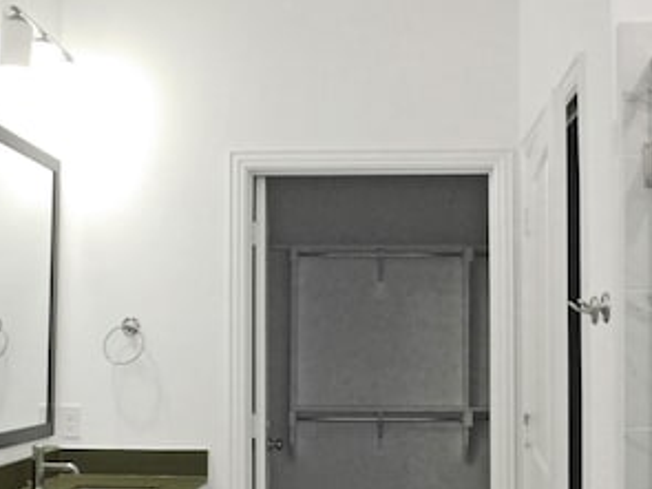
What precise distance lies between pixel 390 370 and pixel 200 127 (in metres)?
2.55

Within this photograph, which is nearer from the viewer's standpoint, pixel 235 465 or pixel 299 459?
pixel 235 465

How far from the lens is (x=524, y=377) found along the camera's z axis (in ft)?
10.6

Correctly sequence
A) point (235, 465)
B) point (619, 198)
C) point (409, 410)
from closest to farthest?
point (619, 198) → point (235, 465) → point (409, 410)

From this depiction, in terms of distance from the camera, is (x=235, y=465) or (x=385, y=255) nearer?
(x=235, y=465)

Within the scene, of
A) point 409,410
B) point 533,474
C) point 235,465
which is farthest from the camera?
point 409,410

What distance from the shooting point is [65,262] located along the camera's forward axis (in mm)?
3555

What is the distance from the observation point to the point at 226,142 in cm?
356

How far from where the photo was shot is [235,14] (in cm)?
361

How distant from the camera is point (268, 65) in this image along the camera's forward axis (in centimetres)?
358

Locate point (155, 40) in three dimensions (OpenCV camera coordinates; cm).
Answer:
(-62, -74, 362)

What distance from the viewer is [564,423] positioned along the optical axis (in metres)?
2.29

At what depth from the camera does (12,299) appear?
310 cm

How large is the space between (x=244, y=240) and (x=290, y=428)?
7.89 feet

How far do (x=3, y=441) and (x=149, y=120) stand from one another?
127cm

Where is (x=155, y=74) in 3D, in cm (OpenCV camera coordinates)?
(-62, -62, 360)

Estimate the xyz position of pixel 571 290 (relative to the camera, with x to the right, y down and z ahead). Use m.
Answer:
(0.65, 0.12, 2.53)

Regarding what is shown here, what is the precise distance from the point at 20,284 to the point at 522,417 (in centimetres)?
173

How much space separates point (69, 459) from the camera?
11.4 ft

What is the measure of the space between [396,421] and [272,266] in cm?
118

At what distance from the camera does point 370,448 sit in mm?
5686

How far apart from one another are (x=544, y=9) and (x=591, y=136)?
908 millimetres

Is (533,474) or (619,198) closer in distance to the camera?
(619,198)
